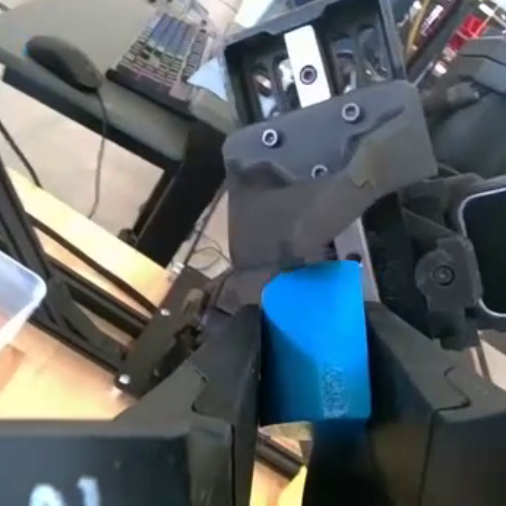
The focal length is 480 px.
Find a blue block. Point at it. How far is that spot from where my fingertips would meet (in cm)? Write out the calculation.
Where the fingertips would meet: pixel (300, 326), depth ≈ 10.9 cm
Blue block: pixel (316, 376), depth ≈ 8.6 cm
Forward = object depth − fingertip depth = 8.6 − 10.9 = -2.3 cm
Right of the fingertips ≈ 0.1 cm
Down from the fingertips ≈ 0.5 cm
Straight-line distance = √(forward² + right² + down²) = √((-2.3)² + 0.1² + 0.5²) = 2.4 cm
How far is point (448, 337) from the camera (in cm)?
15.5
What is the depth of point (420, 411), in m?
0.068
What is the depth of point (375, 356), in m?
0.087
